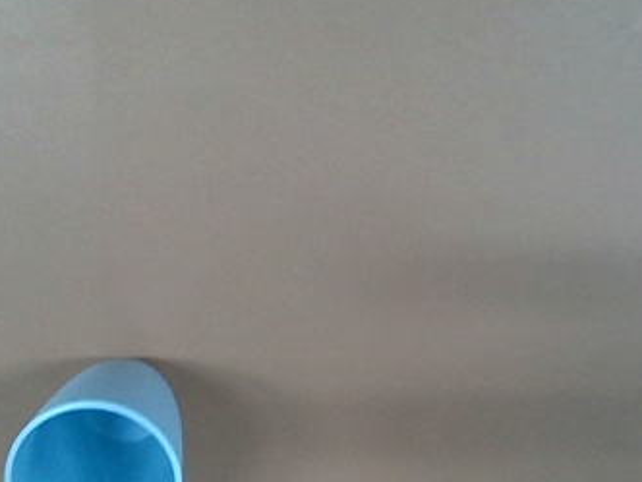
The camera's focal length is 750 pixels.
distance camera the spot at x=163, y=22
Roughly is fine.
Looks like 0.39 meters.
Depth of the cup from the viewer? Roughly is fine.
Depth: 0.38 meters.
